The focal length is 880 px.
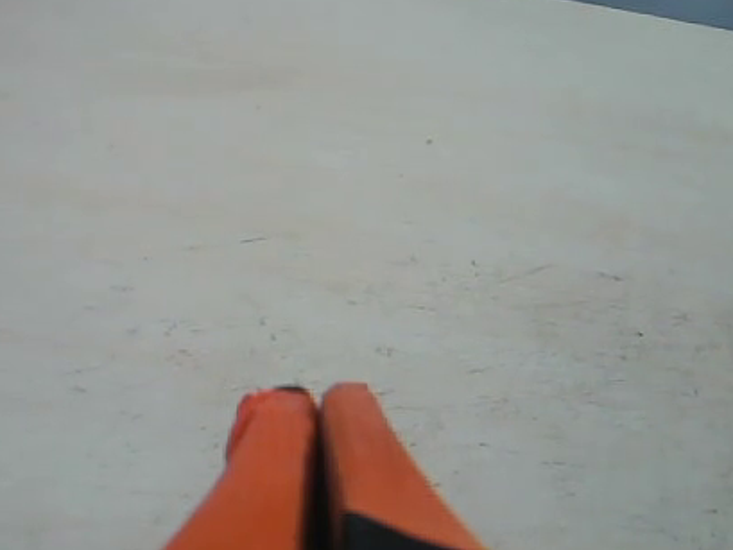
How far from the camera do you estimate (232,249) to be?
0.373 metres

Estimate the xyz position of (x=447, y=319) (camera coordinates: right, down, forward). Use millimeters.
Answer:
(33, 18, 371)

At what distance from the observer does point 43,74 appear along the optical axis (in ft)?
1.452

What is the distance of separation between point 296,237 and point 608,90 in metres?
0.269

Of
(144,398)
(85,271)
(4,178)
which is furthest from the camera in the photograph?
(4,178)

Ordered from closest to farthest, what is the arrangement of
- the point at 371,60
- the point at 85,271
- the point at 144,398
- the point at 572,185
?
the point at 144,398 < the point at 85,271 < the point at 572,185 < the point at 371,60

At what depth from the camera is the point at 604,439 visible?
342 mm

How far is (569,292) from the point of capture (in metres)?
0.401

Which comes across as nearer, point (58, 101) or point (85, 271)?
point (85, 271)

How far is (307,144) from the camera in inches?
17.58

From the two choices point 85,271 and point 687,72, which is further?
point 687,72

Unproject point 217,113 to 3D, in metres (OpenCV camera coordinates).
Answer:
(-0.077, -0.084, 0.450)

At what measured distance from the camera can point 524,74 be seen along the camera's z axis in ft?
1.818

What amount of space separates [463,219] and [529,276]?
44 millimetres

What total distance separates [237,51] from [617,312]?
0.257m

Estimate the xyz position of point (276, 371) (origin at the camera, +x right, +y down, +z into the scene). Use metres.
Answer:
(-0.033, 0.036, 0.329)

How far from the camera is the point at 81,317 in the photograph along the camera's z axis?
32.7cm

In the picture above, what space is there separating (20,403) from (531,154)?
0.982 ft

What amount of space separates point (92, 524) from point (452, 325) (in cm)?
16.5

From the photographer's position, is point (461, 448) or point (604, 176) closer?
point (461, 448)

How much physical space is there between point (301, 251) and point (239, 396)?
0.287ft

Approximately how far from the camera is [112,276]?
0.346 metres

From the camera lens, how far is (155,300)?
1.123 ft
